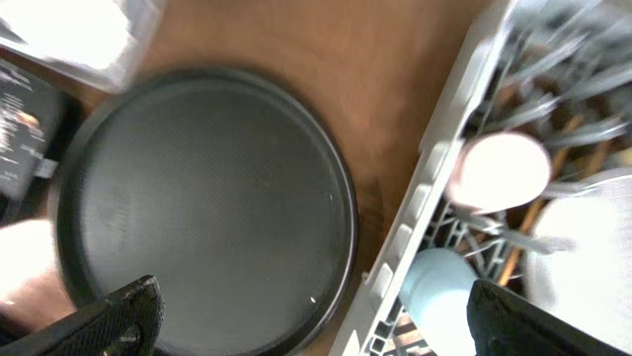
The distance between the lens and the spot at pixel (412, 282) is 28.6 centimeters.
The spot at pixel (432, 230) appears at a camera distance of 34.4 centimeters.
In this image, the depth of the spot at pixel (353, 318) is roughly 32.9 centimeters.
The z-distance from the camera to the spot at pixel (209, 121) is 38.3 centimeters.
The camera is separated from the spot at pixel (240, 218) by 37.7 centimeters.
The spot at pixel (203, 218) sits 38.2 centimeters from the camera.
